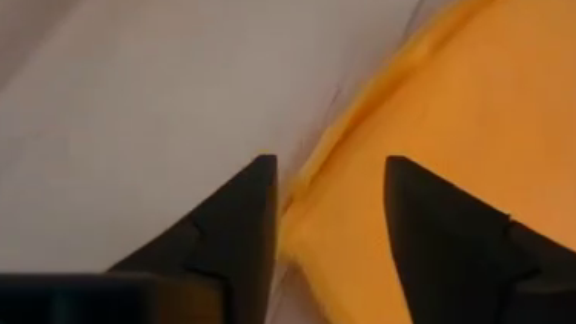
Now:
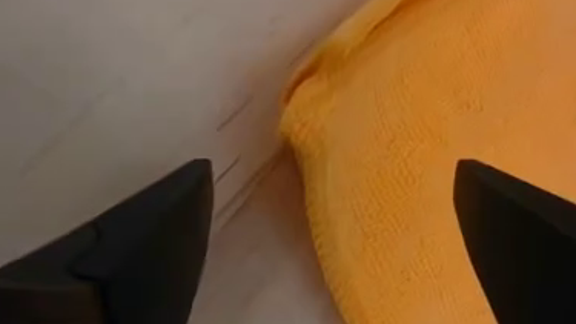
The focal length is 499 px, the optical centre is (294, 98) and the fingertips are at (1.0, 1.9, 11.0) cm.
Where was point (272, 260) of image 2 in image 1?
out of view
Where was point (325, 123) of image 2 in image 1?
[309, 235]
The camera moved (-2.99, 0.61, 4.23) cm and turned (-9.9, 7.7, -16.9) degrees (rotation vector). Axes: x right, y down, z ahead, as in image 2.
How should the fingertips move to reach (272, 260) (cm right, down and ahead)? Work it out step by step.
Match in image 1: out of view, so can't triangulate
Depth by eye ≈ 12.6 cm
Right of the camera = (x − centre x) × depth ÷ focal length = (272 − 294) × 12.6 ÷ 499 = -0.6 cm
Down from the camera = (y − centre y) × depth ÷ focal length = (260 − 98) × 12.6 ÷ 499 = 4.1 cm
From the fingertips = (right, down, depth) − fingertips = (-0.6, 4.1, 12.6) − (1.0, 1.9, 11.0) = (-1.6, 2.2, 1.6) cm
Between the fingers? no
